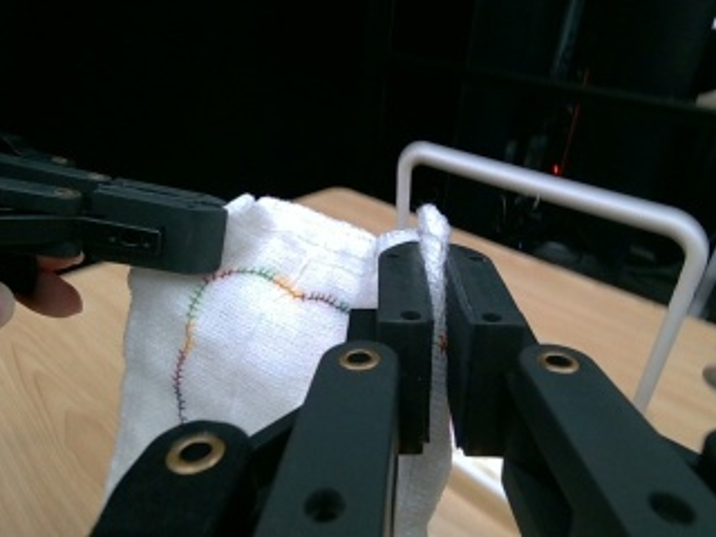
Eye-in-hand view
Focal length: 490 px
Question: Compute the depth of the spot at (x=600, y=66) in camera coordinates. Use a full sentence.
Answer: The depth of the spot at (x=600, y=66) is 1701 mm.

Question: depth from camera for the spot at (x=119, y=294)
Use a full sentence.
Answer: From the look of it, the spot at (x=119, y=294) is 488 mm from the camera.

Question: How far is the spot at (x=168, y=191) away from the spot at (x=676, y=365)? Use a full sentence.
Answer: In the real scene, the spot at (x=168, y=191) and the spot at (x=676, y=365) are separated by 427 mm, point to point.

Question: Say whether the spot at (x=676, y=365) sits closer to the lens than the spot at (x=558, y=90) does.
Answer: Yes.

Question: depth from camera for the spot at (x=598, y=162)
Use a full sentence.
Answer: The spot at (x=598, y=162) appears at a camera distance of 1761 mm.

Question: what's the gap in depth from the spot at (x=168, y=191) to the spot at (x=681, y=204)
Use a full sentence.
Answer: With the spot at (x=168, y=191) set to zero depth, the spot at (x=681, y=204) sits at 1590 mm.

Question: how far apart the spot at (x=598, y=162) and the spot at (x=558, y=90)
Use a full sentence.
Answer: The direct distance between the spot at (x=598, y=162) and the spot at (x=558, y=90) works out to 801 mm.

